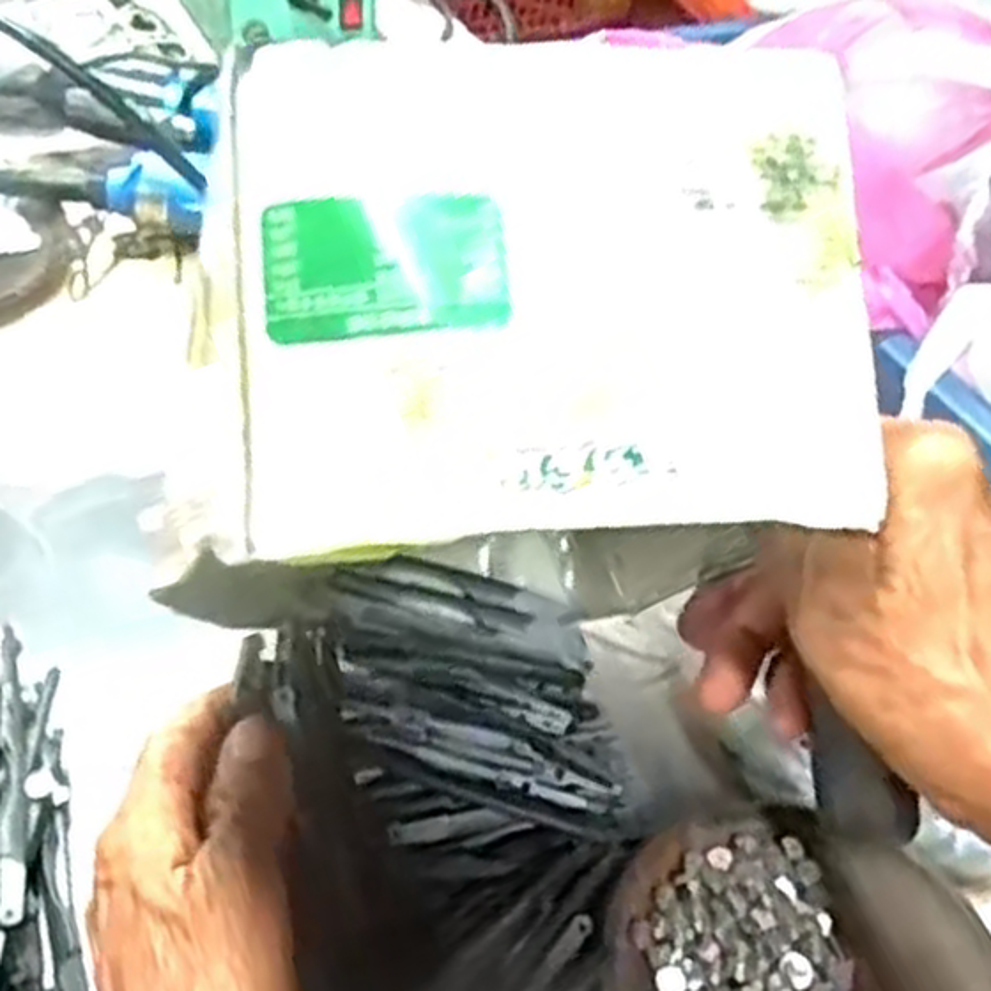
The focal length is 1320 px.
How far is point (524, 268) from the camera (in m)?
0.24
